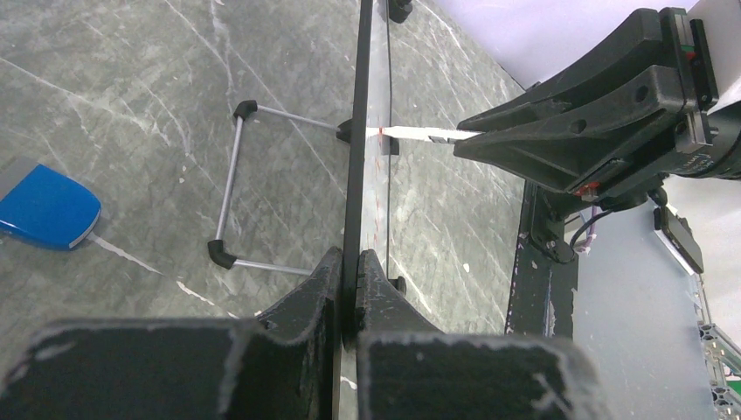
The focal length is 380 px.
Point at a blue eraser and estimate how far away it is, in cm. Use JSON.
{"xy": [50, 207], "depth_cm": 22.5}
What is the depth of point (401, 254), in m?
0.388
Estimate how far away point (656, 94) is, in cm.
16.9
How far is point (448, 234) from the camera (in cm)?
43.8
